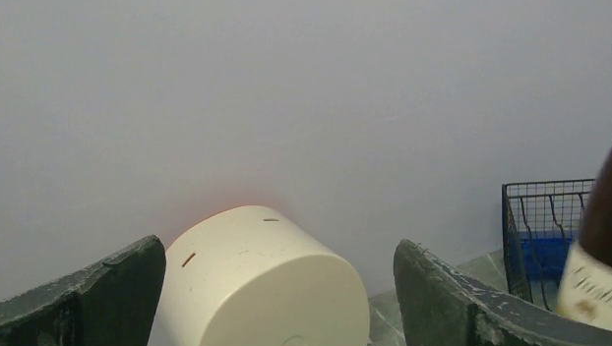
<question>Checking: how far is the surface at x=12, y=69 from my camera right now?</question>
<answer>The surface at x=12, y=69 sits about 49.5 centimetres away.</answer>
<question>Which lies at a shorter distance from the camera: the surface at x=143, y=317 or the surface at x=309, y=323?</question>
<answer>Looks like the surface at x=143, y=317.</answer>
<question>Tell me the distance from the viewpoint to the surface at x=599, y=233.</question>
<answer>I'd say 28.7 centimetres.</answer>
